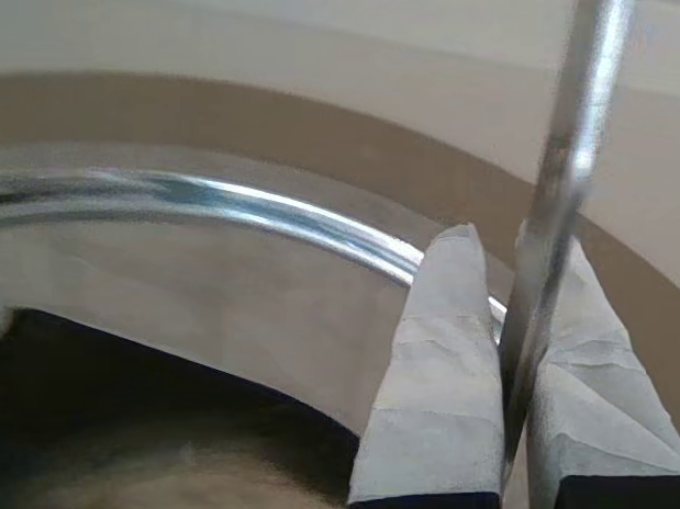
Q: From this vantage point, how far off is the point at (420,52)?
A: About 9.3 inches.
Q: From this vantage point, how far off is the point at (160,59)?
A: About 8.8 inches.
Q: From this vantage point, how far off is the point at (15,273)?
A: About 6.6 inches.
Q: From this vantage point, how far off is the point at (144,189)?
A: About 7.3 inches.
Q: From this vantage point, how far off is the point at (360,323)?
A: About 6.7 inches.
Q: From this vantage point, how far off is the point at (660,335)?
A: About 6.7 inches.
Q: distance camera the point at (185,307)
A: The point at (185,307) sits about 6.6 inches away.
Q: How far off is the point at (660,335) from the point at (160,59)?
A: Roughly 6.4 inches.
